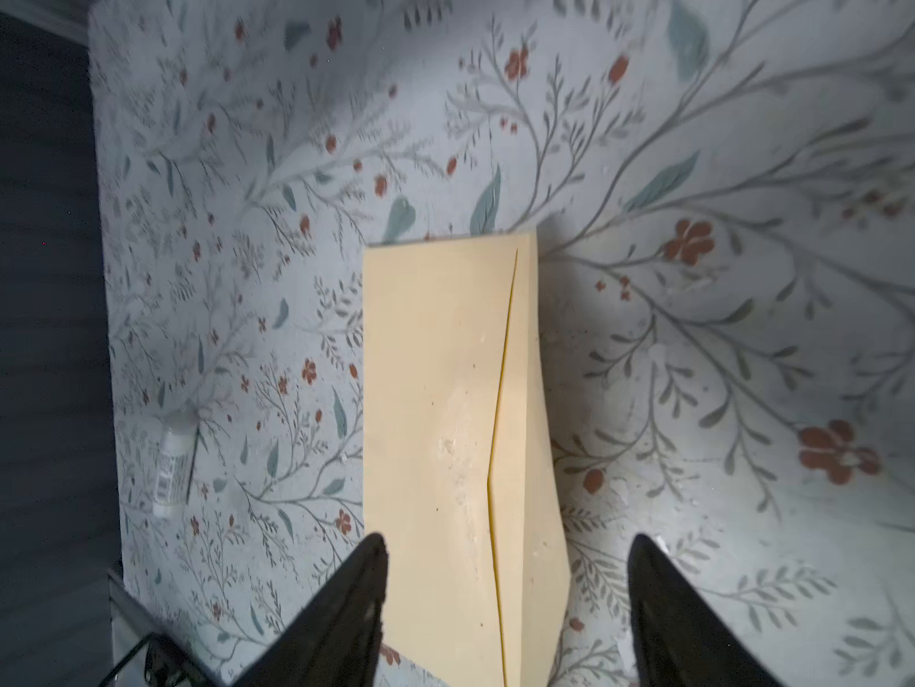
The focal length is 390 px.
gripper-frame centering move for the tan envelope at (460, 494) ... 0.9 in to the left and 2.7 in down
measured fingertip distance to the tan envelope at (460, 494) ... 4.2 in
